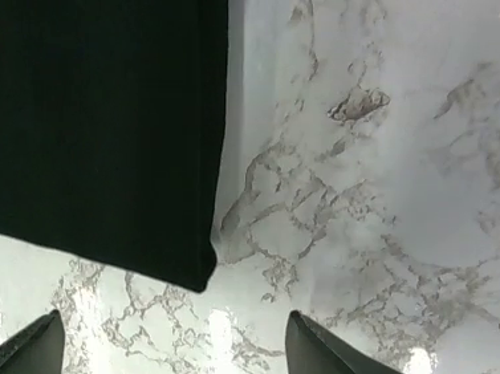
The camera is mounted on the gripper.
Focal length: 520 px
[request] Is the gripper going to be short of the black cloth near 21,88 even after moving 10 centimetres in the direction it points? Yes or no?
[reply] no
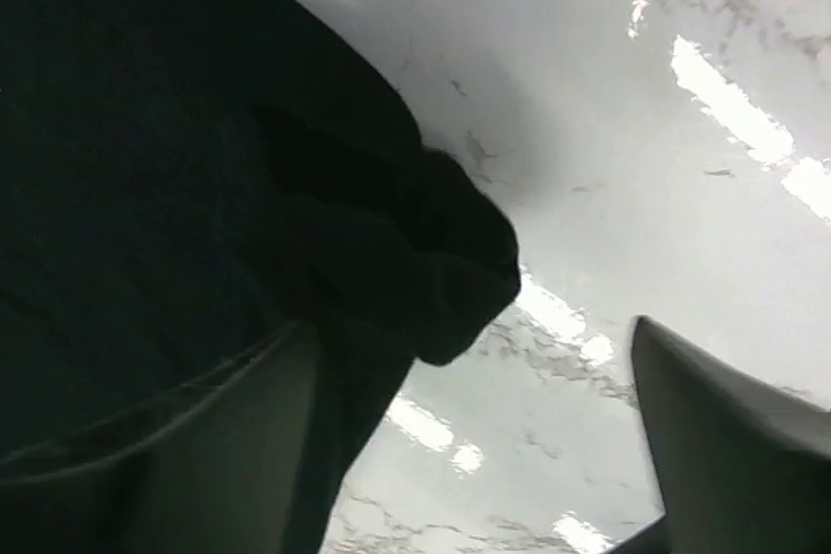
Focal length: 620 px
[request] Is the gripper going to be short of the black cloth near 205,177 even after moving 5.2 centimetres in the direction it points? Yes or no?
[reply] yes
